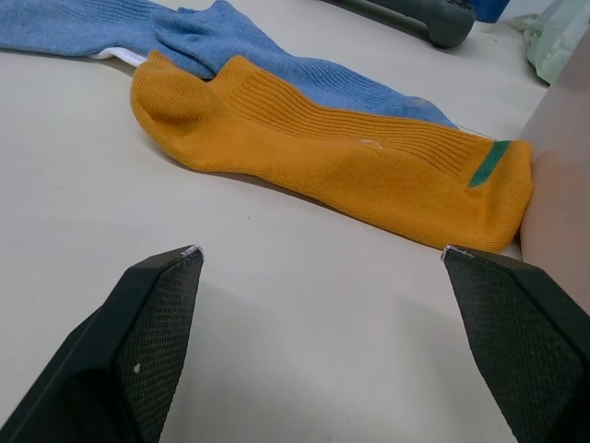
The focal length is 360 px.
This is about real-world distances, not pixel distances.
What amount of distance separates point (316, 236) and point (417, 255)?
1.74 inches

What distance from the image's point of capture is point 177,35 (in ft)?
0.727

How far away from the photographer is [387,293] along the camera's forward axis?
0.443 ft

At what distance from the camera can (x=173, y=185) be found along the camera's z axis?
15.3cm

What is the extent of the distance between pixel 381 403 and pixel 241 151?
11.9 cm

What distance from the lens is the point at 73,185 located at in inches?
5.58

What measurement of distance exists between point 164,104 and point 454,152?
145 mm

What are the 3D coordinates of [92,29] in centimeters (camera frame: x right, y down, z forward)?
(-12.8, -12.0, 22.5)

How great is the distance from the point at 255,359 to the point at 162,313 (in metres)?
0.044

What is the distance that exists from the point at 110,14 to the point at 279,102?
142mm

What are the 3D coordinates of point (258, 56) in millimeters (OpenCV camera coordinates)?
(-23, -104, 230)

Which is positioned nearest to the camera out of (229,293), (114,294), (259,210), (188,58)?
(114,294)

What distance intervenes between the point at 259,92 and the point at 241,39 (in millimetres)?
68

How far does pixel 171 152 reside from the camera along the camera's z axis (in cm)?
16.1

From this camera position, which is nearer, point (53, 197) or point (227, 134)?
point (53, 197)

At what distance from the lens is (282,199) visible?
160 mm

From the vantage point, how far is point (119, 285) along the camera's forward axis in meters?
0.071

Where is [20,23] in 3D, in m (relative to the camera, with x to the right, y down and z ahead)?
(-0.161, -0.115, 0.210)

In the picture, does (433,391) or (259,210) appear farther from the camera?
(259,210)

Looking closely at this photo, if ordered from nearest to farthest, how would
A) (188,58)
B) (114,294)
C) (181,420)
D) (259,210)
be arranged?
(114,294), (181,420), (259,210), (188,58)

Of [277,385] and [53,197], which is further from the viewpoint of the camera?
[53,197]

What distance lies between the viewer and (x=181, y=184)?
155 mm

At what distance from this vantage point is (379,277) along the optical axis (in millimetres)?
141
